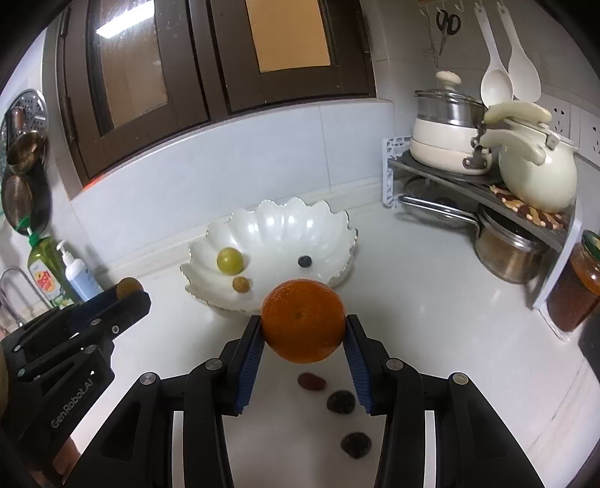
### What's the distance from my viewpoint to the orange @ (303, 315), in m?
0.10 m.

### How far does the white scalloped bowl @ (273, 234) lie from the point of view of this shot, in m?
0.45 m.

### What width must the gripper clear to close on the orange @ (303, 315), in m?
0.04 m.

